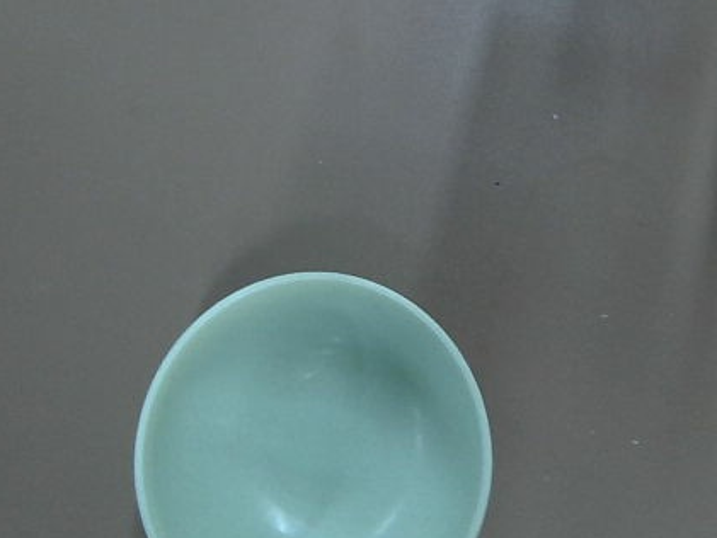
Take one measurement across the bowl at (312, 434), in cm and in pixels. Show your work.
Physical size ~ 13.3 cm
Opposite edges: (140, 422), (487, 422)
Apparent size = 487 - 140 = 347 px
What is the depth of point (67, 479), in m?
0.351
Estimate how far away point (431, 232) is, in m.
0.372
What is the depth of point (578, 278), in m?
0.364
